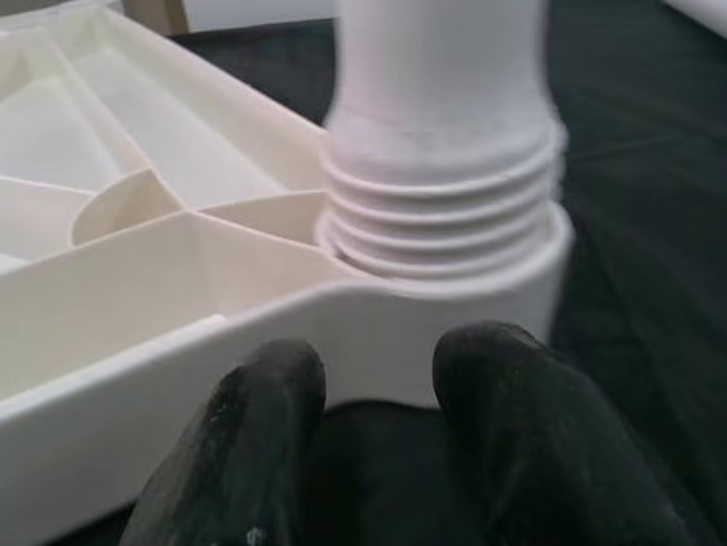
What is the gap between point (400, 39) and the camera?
100mm

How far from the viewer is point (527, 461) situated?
67mm

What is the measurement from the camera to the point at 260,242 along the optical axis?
0.427 feet

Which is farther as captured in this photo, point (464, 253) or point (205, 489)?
point (464, 253)

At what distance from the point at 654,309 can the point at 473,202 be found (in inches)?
3.06

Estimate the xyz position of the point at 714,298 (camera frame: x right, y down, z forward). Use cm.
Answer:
(9.0, 0.7, 16.1)

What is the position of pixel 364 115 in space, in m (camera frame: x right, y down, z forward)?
(0.000, -0.028, 0.108)

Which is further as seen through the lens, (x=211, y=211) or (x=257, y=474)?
(x=211, y=211)

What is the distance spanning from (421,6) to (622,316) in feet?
0.32

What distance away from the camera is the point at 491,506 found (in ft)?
0.25

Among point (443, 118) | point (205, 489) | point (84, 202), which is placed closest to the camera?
point (205, 489)

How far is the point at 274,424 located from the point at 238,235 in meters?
0.07

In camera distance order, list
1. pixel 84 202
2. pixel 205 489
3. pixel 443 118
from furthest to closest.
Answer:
pixel 84 202 → pixel 443 118 → pixel 205 489

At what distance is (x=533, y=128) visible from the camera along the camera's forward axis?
0.359 feet

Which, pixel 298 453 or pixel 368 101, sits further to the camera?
pixel 368 101

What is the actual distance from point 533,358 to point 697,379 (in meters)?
0.08

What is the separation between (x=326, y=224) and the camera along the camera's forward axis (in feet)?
0.41

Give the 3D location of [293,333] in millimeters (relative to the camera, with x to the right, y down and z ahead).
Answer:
(-13, 11, 113)

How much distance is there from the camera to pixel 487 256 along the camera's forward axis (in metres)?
0.11

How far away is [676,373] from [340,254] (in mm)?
81

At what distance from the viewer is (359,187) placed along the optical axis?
0.11m

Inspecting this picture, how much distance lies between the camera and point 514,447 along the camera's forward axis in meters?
0.07

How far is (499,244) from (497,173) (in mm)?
14
